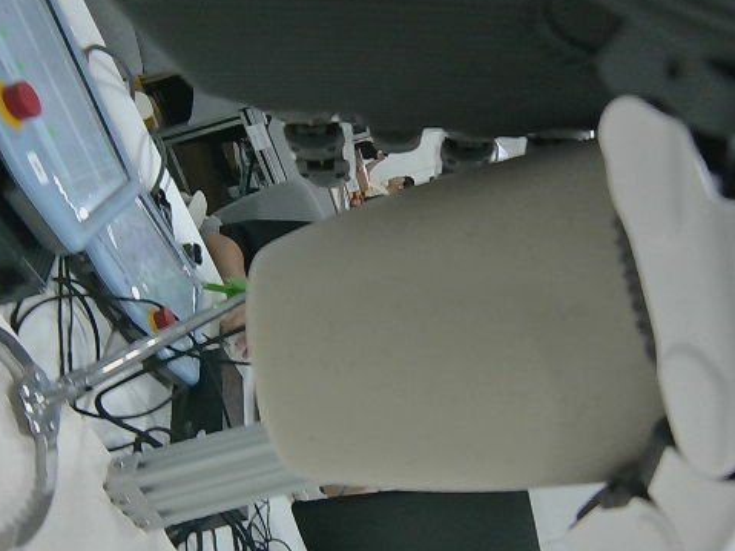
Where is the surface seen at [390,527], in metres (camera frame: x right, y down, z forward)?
(0.032, 0.355, 0.985)

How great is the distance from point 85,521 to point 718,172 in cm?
54.4

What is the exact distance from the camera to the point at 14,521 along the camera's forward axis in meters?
0.45

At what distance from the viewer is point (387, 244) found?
0.12m

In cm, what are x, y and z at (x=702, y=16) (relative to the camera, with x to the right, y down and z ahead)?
(2.8, -2.2, 6.0)

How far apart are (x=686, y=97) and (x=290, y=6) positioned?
0.04 metres

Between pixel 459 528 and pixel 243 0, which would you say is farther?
pixel 459 528

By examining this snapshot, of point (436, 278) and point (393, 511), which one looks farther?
point (393, 511)

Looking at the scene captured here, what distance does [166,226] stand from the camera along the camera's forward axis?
1.00m

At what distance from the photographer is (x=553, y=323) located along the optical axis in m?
0.10

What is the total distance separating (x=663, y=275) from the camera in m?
0.08

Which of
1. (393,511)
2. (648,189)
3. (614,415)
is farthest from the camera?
(393,511)

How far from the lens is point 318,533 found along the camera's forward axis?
99.6cm

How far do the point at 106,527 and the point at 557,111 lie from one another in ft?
1.80

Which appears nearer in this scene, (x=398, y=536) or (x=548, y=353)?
(x=548, y=353)

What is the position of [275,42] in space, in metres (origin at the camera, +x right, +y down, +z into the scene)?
(-0.010, -0.027, 0.083)

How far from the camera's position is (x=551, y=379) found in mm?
105

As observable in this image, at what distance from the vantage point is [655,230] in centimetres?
7.8

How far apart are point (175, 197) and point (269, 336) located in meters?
1.08

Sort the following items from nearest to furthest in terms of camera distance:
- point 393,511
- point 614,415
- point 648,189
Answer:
point 648,189
point 614,415
point 393,511

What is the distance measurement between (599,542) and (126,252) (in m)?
0.80

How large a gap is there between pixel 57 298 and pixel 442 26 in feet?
2.34

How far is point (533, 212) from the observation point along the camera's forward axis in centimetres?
11.1
